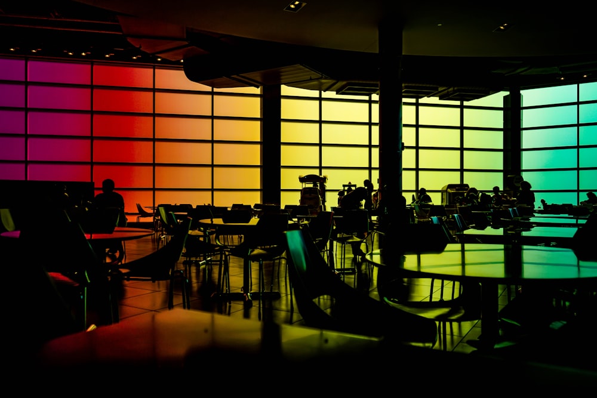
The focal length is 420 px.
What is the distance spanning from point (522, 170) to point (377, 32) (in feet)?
29.0

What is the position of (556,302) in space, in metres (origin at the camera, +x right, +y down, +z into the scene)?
(1.82, 0.73, 2.98)

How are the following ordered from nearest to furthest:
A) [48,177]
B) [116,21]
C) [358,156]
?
[116,21]
[48,177]
[358,156]

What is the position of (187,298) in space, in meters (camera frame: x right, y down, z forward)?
(-0.87, 0.78, 3.31)

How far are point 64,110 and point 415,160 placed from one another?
1051cm

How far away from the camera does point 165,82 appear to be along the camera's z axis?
40.2ft

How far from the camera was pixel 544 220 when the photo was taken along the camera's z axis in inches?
198

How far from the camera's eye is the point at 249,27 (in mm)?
8078

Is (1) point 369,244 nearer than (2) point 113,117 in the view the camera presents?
Yes

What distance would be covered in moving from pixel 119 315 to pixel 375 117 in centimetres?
1153

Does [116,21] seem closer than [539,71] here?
Yes

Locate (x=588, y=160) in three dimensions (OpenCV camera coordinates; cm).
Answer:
(920, -123, 1342)

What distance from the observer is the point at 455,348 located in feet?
9.16

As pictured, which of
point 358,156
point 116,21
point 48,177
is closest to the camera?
point 116,21

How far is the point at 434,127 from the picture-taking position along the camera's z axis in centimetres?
1409

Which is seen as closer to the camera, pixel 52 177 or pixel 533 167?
pixel 52 177

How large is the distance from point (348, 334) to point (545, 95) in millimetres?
16495

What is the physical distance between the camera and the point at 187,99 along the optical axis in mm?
12344

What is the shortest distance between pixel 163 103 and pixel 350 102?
5.73 m

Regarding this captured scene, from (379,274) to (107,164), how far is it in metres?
11.1

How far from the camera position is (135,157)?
1191 centimetres

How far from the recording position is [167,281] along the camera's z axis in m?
5.19

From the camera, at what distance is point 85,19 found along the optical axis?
30.4 feet
